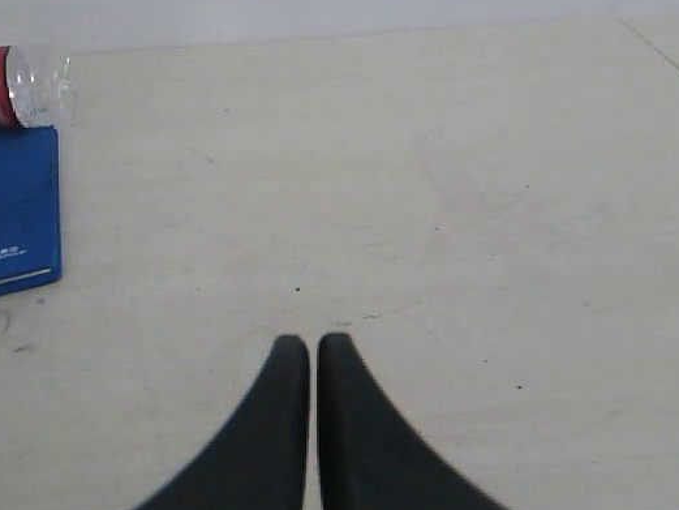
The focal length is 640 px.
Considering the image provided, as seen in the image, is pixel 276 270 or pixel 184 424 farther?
pixel 276 270

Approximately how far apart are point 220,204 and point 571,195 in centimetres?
23.5

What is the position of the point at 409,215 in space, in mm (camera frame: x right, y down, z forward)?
(46, -26, 419)

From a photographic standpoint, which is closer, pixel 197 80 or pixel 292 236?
pixel 292 236

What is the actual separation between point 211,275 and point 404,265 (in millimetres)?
114

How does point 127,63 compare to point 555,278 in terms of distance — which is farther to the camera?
point 127,63

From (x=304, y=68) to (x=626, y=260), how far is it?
0.341 meters

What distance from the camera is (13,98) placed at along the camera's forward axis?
0.482 meters

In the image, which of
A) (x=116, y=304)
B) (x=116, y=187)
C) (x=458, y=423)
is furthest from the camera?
(x=116, y=187)

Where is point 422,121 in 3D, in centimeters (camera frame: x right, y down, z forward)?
(6.7, -10.6, 51.0)

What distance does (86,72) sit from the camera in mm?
598

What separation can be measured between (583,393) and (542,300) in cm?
6.1

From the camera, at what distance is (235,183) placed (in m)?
0.453

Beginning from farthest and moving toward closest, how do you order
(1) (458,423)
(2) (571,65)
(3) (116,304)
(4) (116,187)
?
1. (2) (571,65)
2. (4) (116,187)
3. (3) (116,304)
4. (1) (458,423)

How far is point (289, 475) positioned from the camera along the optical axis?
0.075 meters

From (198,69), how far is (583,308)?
1.357ft

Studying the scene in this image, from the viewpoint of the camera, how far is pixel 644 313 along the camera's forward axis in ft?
1.151

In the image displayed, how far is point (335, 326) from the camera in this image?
0.348 metres

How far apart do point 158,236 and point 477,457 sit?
0.769 feet

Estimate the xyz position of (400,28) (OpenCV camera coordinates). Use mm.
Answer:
(62, -230, 640)

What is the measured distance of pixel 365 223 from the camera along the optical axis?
0.414m

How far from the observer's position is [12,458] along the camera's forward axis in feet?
0.964

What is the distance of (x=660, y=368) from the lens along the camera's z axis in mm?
324
